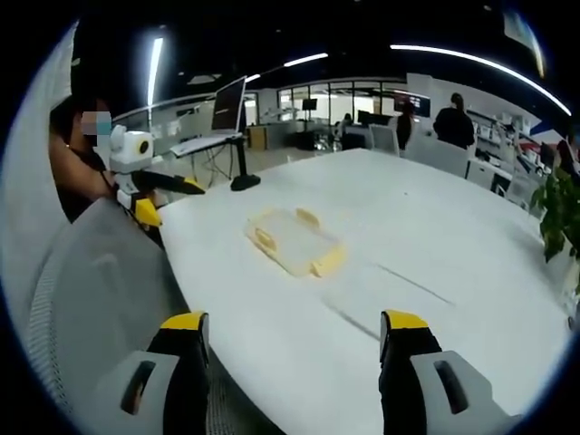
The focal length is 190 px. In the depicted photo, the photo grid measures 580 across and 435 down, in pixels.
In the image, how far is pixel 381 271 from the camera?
26.7 cm

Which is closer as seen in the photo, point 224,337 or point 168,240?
point 224,337

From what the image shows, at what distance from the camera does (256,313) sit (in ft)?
0.722

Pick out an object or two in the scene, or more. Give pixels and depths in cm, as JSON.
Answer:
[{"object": "container", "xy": [292, 240], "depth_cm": 34.3}]

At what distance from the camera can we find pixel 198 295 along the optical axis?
23.9cm

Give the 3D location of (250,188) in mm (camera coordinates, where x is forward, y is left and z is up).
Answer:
(580, 131, 110)

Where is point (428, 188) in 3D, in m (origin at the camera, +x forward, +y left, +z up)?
(0.564, -0.492, 0.125)

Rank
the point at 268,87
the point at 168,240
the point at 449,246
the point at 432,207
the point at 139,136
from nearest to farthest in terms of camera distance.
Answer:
the point at 139,136 → the point at 449,246 → the point at 168,240 → the point at 432,207 → the point at 268,87

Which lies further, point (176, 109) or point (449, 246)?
point (176, 109)

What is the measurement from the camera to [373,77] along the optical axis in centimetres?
391.5

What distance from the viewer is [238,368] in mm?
156

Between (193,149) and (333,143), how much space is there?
4658 millimetres

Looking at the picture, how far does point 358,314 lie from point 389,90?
5.916 meters

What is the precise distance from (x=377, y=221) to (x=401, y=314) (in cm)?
32.6

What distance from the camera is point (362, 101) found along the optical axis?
4.423 metres

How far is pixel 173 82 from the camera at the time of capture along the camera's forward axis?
11.261 ft

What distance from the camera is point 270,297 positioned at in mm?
241

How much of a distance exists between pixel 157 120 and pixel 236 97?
5.490 meters
